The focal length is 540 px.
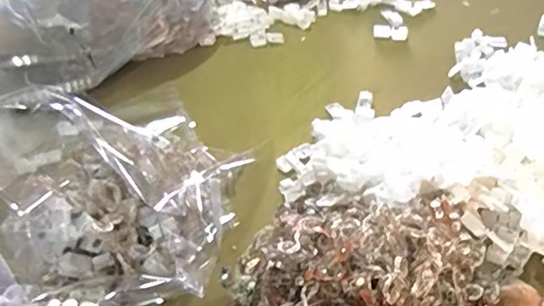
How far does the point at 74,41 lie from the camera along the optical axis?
0.798 m

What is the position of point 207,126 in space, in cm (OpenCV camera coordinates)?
(-8.7, -3.6, 76.0)

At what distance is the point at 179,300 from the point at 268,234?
106mm

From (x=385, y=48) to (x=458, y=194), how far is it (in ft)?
1.270

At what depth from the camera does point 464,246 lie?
46.6 centimetres

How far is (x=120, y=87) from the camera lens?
83.5cm

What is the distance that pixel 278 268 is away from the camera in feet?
1.684

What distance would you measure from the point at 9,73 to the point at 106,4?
0.536 feet

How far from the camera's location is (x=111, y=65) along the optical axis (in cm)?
82.8

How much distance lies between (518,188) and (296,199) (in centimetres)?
23.9

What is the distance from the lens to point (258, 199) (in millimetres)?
638

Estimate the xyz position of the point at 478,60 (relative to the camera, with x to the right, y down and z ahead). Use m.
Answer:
(0.306, -0.137, 0.767)

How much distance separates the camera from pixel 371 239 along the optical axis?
0.459m

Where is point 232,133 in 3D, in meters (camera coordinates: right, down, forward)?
(-0.051, -0.026, 0.742)

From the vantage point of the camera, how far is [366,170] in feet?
1.883

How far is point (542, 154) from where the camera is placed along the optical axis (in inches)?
21.71

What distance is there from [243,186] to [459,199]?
0.254 meters

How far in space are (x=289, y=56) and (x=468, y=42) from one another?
281mm
